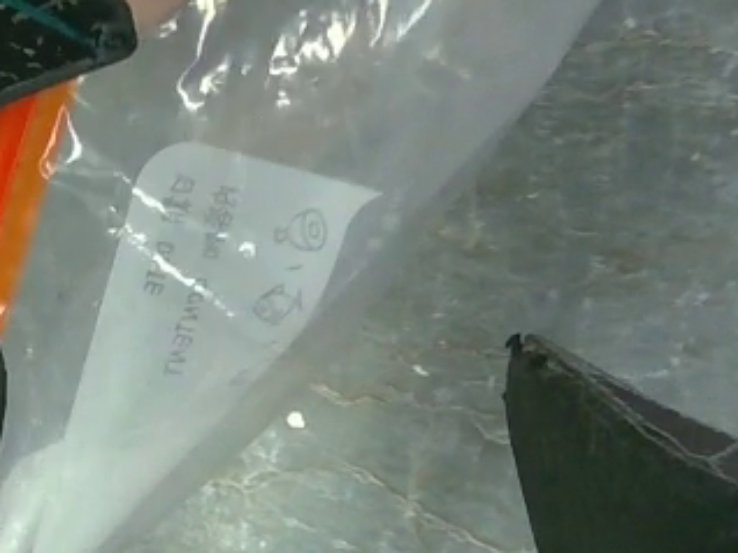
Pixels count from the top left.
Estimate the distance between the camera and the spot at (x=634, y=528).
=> Roughly 10.3 cm
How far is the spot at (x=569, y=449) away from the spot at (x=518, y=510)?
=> Roughly 22.9 cm
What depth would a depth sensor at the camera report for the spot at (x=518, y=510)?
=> Roughly 34.3 cm
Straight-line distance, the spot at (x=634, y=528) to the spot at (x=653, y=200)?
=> Roughly 25.1 cm
